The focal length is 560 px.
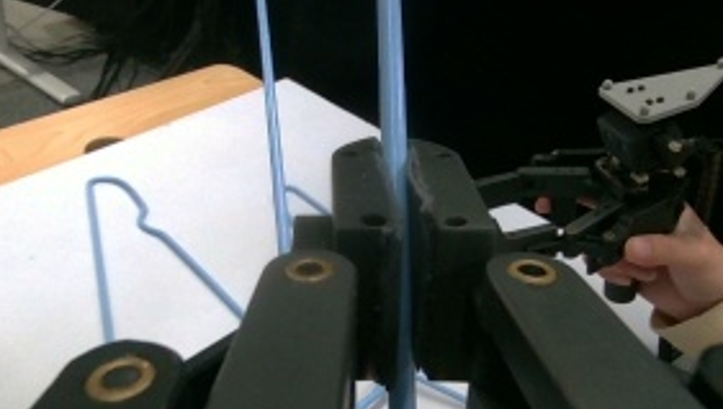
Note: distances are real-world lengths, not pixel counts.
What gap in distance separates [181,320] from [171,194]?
140 mm

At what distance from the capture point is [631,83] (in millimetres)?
367

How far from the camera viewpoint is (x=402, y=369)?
96 millimetres

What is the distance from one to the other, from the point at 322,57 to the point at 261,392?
4.654 ft

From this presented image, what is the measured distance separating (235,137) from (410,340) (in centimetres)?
50.7

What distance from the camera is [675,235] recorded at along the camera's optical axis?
1.169 ft

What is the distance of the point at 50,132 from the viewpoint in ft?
1.76

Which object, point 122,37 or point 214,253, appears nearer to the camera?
point 214,253

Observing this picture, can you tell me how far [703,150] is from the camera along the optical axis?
34.7cm

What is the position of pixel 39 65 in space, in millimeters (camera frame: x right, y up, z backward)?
(-1048, 451, -1820)

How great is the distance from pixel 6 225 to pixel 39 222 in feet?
0.07

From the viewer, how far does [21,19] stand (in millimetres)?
2008

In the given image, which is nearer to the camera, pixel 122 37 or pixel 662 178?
pixel 662 178

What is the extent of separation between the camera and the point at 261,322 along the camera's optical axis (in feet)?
0.22

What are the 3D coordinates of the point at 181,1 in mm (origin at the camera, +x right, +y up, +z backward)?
(-543, 610, -1705)

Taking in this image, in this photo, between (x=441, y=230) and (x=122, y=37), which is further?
(x=122, y=37)

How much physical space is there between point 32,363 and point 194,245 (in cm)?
14.6

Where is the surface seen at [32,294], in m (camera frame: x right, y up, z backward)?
(-0.218, -0.060, -0.362)

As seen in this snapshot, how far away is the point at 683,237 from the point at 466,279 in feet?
1.08

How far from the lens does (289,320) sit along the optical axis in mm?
68

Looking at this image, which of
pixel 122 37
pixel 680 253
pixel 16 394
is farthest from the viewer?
pixel 122 37

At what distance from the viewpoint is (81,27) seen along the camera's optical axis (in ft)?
6.93

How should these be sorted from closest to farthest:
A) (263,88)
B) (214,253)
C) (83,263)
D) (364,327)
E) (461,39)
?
(364,327), (83,263), (214,253), (263,88), (461,39)
